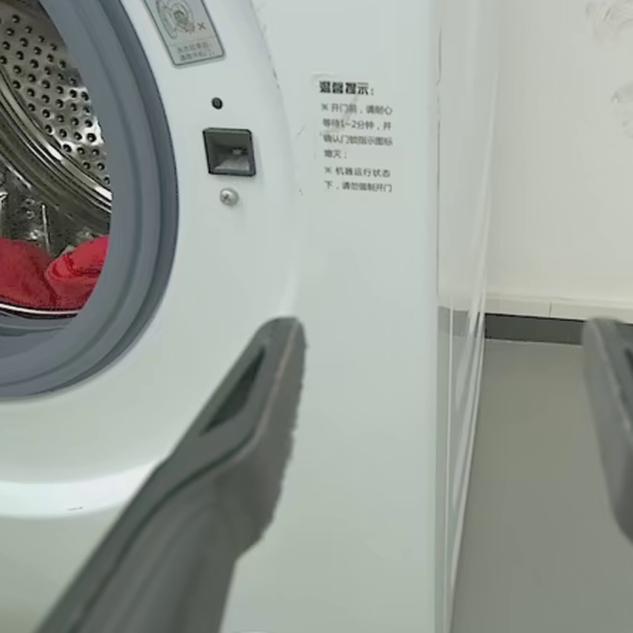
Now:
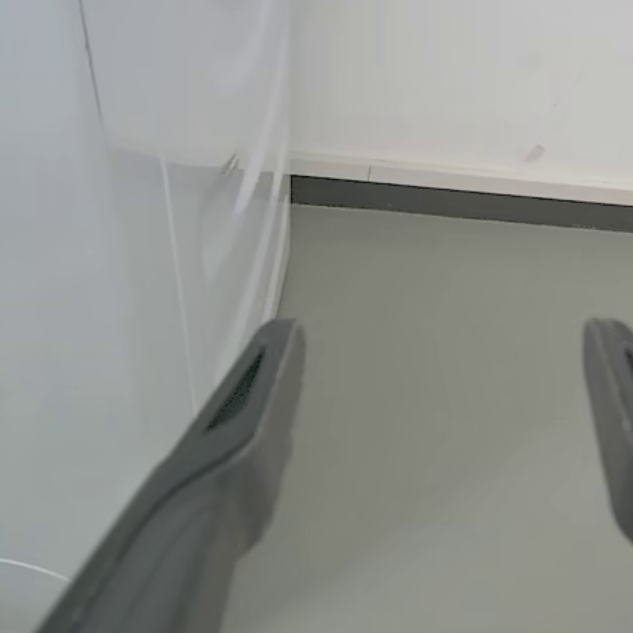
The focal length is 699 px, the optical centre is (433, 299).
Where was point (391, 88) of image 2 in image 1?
[572, 236]
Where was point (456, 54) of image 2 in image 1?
[632, 205]
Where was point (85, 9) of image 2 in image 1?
[439, 229]
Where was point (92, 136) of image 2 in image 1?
[431, 309]
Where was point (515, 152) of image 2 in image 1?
out of view
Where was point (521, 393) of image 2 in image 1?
out of view
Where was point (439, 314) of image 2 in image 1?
hidden
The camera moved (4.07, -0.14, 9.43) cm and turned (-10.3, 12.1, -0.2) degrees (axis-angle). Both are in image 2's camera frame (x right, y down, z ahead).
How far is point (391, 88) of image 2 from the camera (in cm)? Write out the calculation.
In image 1: (572, 236)
Lens distortion: small
With the camera's turn undone = (572, 236) rotated by (10.3, -12.1, 0.2) degrees = (425, 108)
Parallax in x = 425 - 391 = 34 px
Pixels from centre = 425 - 433 = -8 px
Depth = (focal length * move right - pixels from centre * move ahead) / parallax = (699 * 4.07 - (-8) * 9.43) / 34 = (2844.93 - (-75.44)) / 34 = 2920.37 / 34 = 85.9 cm
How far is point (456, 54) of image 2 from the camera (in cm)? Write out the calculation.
In image 1: (632, 205)
Lens distortion: small
With the camera's turn undone = (632, 205) rotated by (10.3, -12.1, 0.2) degrees = (484, 79)
Parallax in x = 484 - 456 = 28 px
Pixels from centre = 484 - 433 = 51 px
Depth = (focal length * move right - pixels from centre * move ahead) / parallax = (699 * 4.07 - 51 * 9.43) / 28 = (2844.93 - 480.93) / 28 = 2364 / 28 = 84.4 cm
